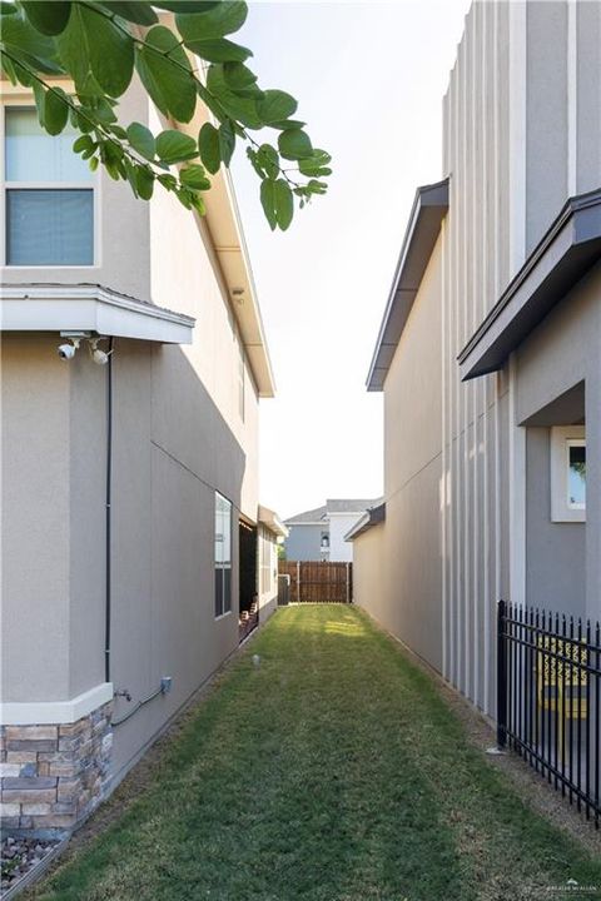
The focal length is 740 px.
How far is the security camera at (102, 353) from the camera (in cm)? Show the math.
Edges: (100, 337), (100, 366)
Actual size ≈ 19.4 cm
Size in pixels = 366 - 337 = 29 px
Distance = focal length × actual size / size in pixels = 740 × 19.4 / 29 = 495.0 cm
